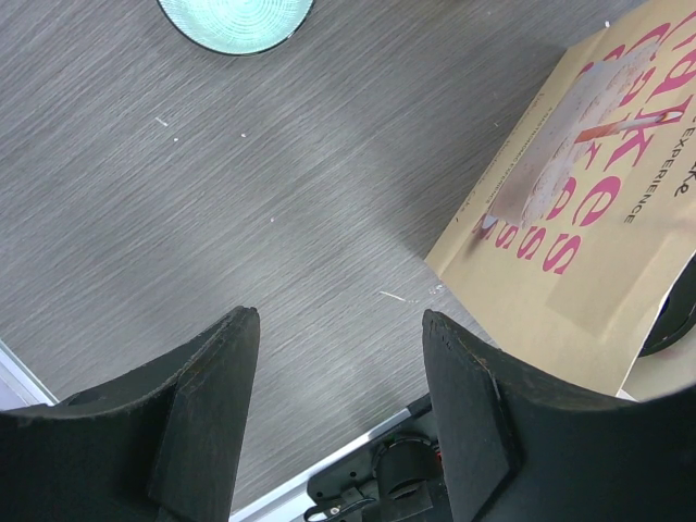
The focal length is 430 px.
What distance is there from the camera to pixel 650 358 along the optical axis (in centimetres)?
24.3

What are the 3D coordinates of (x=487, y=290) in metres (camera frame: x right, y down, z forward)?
(0.071, 0.014, 0.218)

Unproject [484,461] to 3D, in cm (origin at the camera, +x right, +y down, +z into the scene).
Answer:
(2.7, 3.9, 8.4)

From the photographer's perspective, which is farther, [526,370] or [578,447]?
[526,370]

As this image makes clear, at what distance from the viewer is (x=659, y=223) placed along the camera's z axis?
4.82 inches

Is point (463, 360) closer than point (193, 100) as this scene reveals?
Yes

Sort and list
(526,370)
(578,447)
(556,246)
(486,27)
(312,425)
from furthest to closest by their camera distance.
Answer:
(312,425), (486,27), (556,246), (526,370), (578,447)

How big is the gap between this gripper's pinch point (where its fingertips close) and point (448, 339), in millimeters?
48

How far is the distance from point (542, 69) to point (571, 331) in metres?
0.288

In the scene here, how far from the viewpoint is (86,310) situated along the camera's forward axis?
37.9 centimetres

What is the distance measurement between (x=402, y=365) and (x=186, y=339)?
0.658 ft

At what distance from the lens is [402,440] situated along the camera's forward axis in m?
0.400

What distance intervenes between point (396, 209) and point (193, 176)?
174 millimetres

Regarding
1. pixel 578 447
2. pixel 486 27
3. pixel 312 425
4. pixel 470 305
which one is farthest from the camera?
pixel 312 425

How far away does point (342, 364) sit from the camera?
39.7cm

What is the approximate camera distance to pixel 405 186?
1.190 ft

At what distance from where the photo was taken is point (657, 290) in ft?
0.364

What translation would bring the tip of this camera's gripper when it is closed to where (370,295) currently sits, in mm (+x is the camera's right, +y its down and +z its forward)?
(22, 10, 234)

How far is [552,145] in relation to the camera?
242 millimetres

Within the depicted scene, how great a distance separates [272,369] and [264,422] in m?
0.056

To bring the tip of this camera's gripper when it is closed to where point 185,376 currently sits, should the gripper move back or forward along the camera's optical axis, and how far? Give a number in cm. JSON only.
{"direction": "back", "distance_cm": 6.4}

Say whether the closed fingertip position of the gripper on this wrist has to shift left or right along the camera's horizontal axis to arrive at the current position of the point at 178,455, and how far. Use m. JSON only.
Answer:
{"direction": "left", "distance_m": 0.028}

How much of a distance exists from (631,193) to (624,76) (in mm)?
98

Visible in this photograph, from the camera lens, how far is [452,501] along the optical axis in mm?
108

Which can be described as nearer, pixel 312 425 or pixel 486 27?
pixel 486 27

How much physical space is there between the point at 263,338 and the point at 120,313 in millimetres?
130

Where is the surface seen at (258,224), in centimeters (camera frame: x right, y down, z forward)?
(-7.8, -3.3, 36.7)
